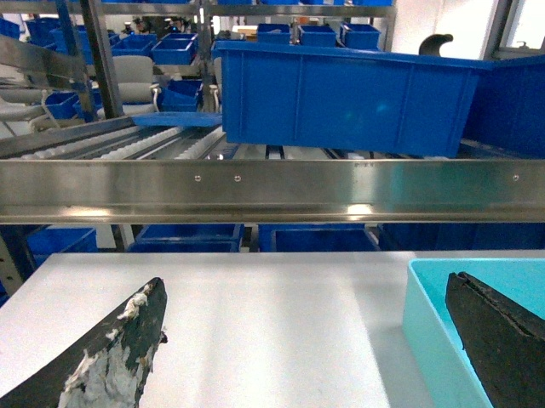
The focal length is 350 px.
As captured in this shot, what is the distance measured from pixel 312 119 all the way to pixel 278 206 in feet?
0.676

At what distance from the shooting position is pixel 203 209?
52.3 cm

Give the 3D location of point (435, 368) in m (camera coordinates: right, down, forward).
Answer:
(0.157, 0.158, 0.345)

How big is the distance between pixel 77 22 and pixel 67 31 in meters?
0.043

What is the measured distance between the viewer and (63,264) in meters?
0.577

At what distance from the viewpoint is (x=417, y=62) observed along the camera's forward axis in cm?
58.5

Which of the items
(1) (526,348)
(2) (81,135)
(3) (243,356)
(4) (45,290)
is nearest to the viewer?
(1) (526,348)

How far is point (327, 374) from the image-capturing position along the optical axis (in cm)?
38.6

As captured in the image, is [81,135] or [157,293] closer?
[157,293]

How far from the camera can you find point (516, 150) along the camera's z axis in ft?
2.037

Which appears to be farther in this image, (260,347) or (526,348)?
(260,347)

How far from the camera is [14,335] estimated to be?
0.438 metres

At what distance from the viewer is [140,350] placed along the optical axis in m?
0.085

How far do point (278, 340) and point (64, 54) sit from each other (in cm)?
109.0

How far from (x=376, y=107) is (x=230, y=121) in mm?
266

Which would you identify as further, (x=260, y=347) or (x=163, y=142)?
(x=163, y=142)

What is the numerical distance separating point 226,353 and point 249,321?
5.5 centimetres

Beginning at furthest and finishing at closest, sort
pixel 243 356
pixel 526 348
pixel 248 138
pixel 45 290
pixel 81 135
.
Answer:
pixel 81 135
pixel 248 138
pixel 45 290
pixel 243 356
pixel 526 348

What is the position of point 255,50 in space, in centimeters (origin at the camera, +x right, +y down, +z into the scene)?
(-3.9, -26.8, 57.7)

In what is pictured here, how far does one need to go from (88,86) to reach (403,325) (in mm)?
1251

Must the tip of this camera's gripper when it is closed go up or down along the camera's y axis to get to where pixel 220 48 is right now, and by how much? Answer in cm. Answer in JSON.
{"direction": "up", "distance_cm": 28.8}

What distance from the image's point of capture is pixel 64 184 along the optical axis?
502 millimetres

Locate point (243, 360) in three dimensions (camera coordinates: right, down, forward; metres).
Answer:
(-0.041, 0.175, 0.403)

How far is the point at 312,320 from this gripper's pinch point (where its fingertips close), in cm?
38.0

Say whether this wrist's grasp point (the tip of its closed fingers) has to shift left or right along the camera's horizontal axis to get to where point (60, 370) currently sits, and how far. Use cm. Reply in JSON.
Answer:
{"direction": "left", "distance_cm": 5.0}

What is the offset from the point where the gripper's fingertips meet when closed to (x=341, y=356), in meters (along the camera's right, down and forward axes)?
(0.065, 0.149, 0.307)

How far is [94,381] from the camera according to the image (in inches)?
2.68
